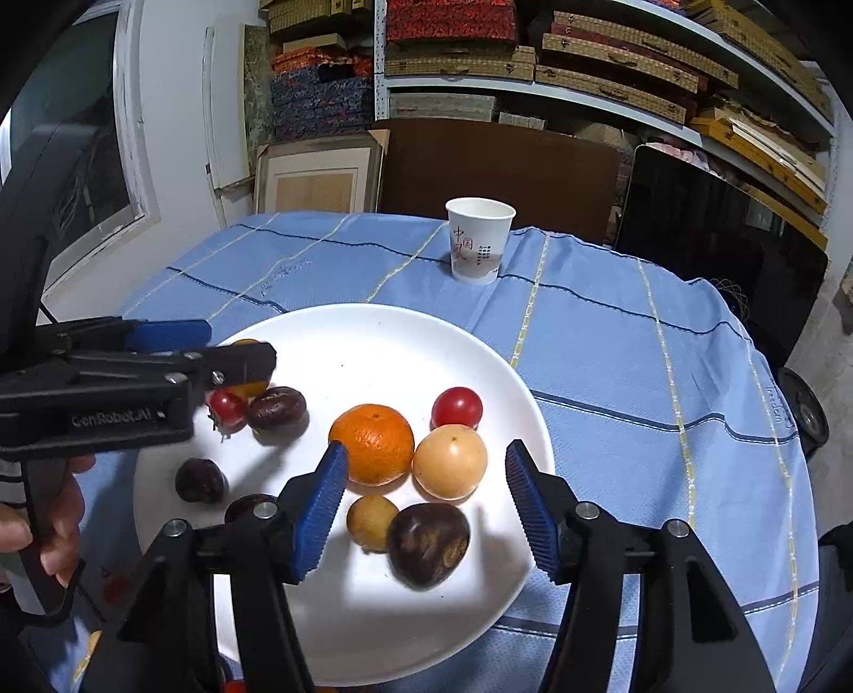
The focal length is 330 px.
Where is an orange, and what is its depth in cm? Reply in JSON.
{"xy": [377, 438], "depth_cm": 15.9}
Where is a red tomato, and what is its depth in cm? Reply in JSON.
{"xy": [457, 405], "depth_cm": 18.9}
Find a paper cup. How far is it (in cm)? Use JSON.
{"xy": [481, 222], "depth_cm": 29.4}
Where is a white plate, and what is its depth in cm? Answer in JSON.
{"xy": [362, 626], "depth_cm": 11.7}
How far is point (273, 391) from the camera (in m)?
0.197
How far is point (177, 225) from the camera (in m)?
0.967
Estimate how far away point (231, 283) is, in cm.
35.8
